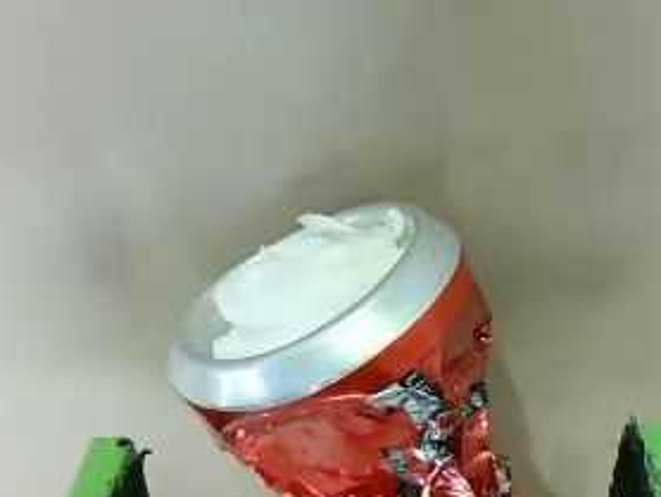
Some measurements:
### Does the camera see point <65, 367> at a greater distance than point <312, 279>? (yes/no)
Yes

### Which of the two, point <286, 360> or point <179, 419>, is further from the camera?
Point <179, 419>

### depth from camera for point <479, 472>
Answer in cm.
13.9 cm

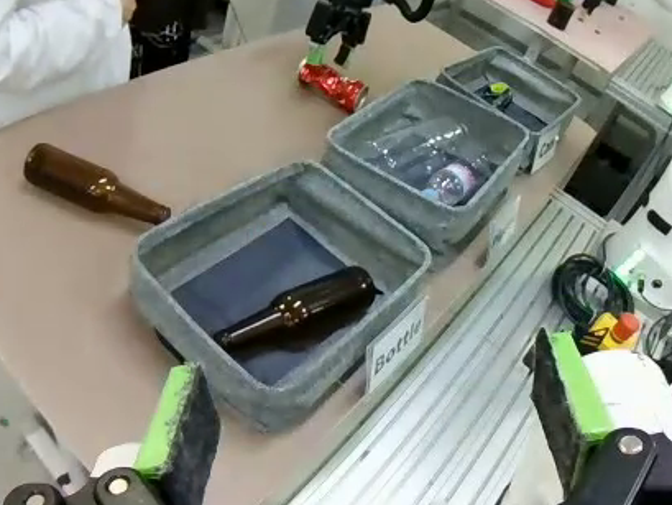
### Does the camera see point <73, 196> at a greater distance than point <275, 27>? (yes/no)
No

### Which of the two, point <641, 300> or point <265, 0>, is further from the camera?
Point <265, 0>

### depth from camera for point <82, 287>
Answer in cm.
61.9 cm

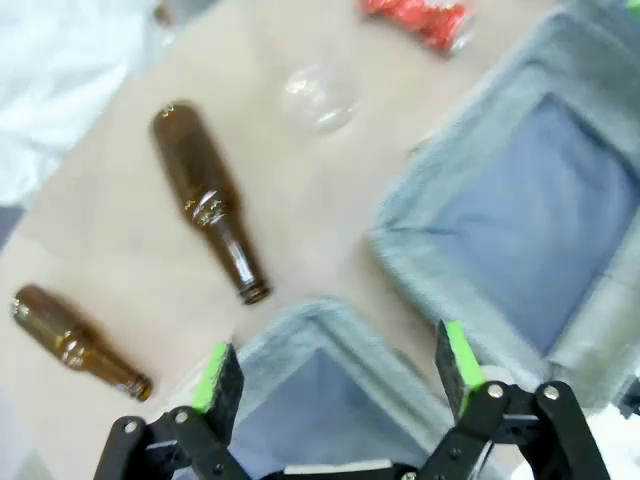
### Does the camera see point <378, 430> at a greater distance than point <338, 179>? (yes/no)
No

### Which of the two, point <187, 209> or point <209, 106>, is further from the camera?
Point <209, 106>

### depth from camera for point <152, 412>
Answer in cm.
31.2 cm

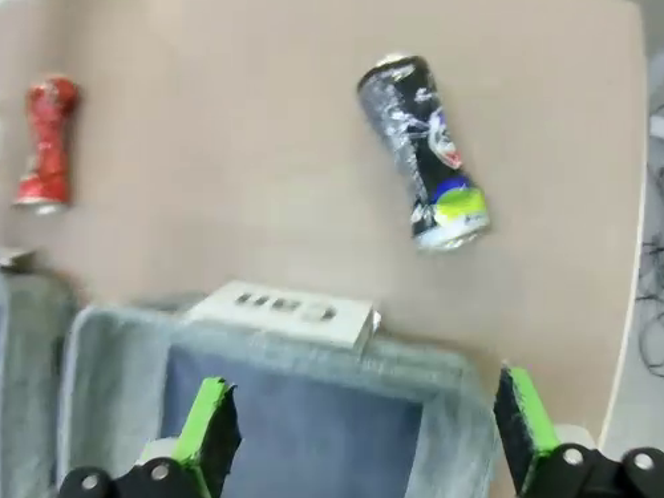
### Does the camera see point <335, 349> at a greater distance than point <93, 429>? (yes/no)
No

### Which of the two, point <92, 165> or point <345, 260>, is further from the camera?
Point <92, 165>

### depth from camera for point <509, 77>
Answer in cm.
34.5 cm

